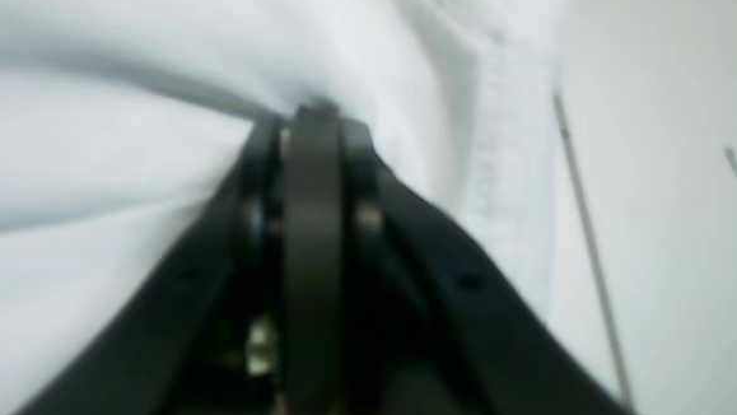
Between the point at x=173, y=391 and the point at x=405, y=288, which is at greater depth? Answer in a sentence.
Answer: I'd go with the point at x=405, y=288.
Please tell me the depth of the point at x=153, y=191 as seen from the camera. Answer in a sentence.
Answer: I'd say 11.4cm.
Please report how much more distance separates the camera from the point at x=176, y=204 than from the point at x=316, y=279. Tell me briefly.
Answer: Estimated 2.5cm.
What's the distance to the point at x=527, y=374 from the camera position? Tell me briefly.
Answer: 6.9cm from the camera.
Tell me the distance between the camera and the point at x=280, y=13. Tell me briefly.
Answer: Estimated at 11.7cm.
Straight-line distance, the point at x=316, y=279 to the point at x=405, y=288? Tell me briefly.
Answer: Looks like 1.2cm.
